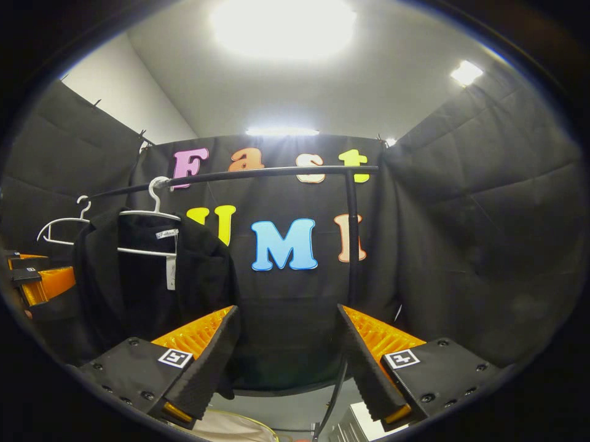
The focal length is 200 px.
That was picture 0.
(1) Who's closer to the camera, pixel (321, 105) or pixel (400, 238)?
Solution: Closer: pixel (400, 238)
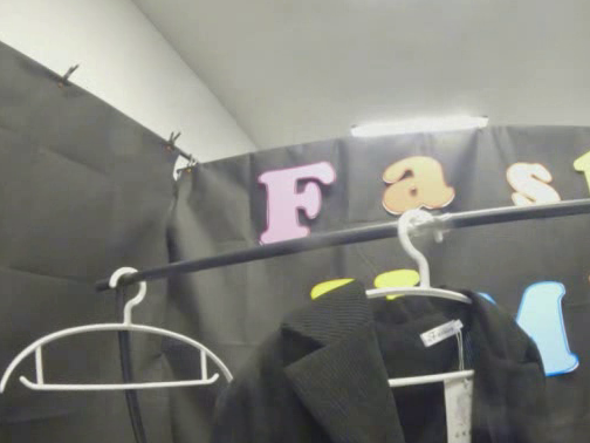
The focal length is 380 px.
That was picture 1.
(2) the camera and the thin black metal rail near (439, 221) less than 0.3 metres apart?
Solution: No.
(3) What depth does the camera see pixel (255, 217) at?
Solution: Approximately 1.407 metres.
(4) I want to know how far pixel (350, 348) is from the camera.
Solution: The depth is 0.272 metres.
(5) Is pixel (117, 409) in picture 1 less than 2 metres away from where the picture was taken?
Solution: Yes.
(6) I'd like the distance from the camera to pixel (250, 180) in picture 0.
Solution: Pixel (250, 180) in picture 0 sits about 1.057 metres away.
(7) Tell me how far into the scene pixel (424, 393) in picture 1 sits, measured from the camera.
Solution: Somewhere near 0.337 metres.
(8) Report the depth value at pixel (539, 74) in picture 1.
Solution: Maybe 2.091 metres.
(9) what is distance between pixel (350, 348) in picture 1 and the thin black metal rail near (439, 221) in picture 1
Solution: About 0.209 metres apart.
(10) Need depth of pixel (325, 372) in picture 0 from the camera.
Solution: The camera is 0.748 metres from pixel (325, 372) in picture 0.
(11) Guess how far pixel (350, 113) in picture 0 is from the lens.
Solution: It's about 2.300 metres away.
